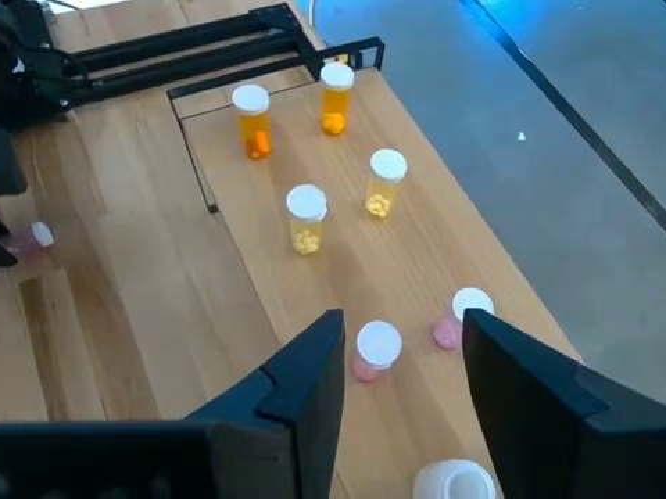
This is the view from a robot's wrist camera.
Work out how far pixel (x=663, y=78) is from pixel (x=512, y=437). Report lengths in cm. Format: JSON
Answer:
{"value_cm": 255.4}
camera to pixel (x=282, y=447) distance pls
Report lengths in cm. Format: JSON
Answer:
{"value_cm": 5.4}
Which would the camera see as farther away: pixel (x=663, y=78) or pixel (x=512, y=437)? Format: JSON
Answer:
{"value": "pixel (x=663, y=78)"}
